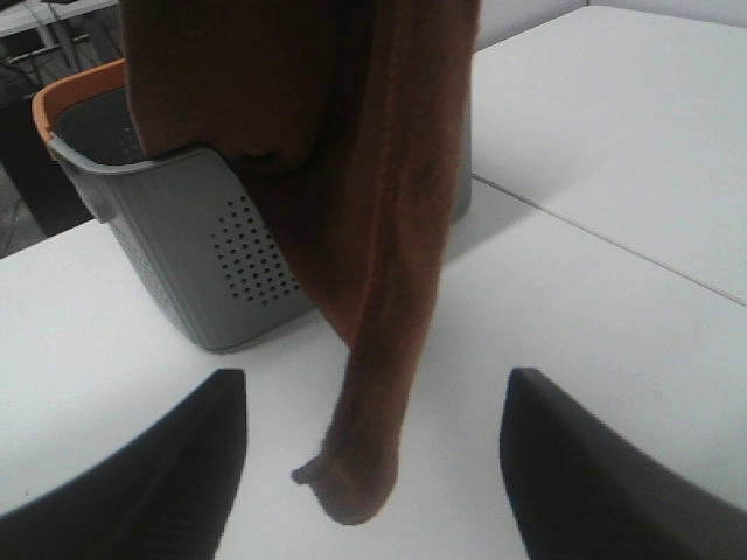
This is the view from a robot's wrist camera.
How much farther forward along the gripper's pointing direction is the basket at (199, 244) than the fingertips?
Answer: About 26.4 cm along the axis.
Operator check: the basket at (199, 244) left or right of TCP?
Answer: Going by the photo, left.
